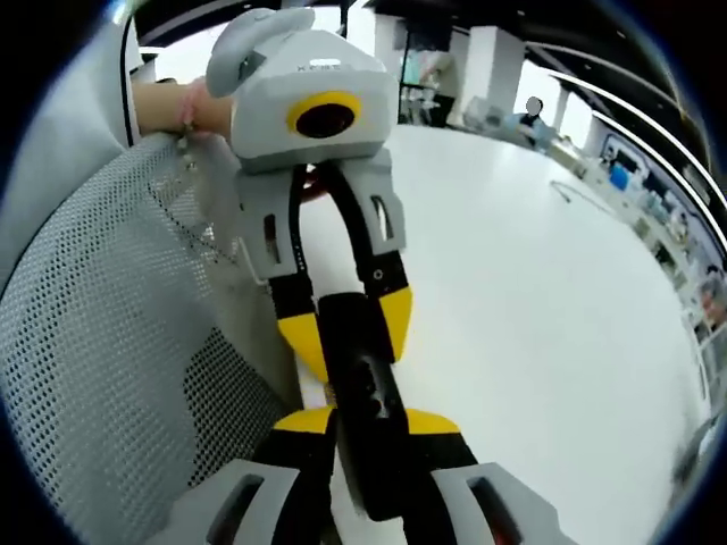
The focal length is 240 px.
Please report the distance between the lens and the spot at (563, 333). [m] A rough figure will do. 0.17 metres
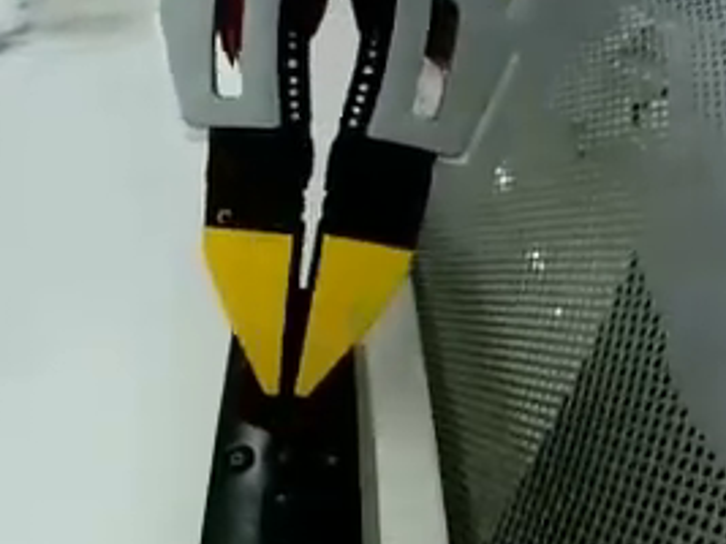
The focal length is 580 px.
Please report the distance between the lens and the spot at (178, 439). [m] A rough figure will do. 0.16 metres
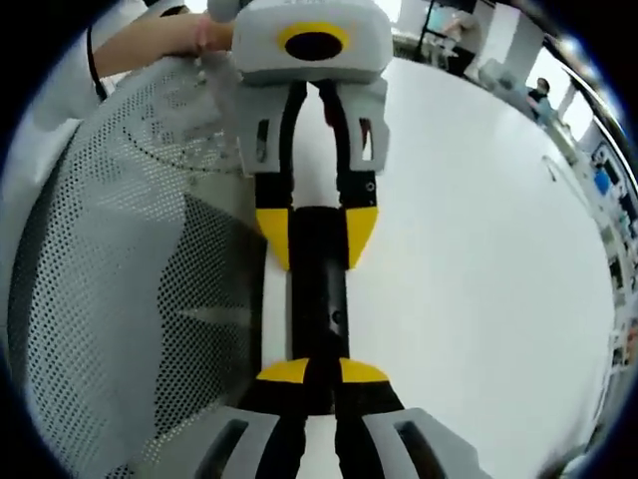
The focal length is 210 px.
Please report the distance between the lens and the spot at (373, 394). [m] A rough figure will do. 0.07 metres
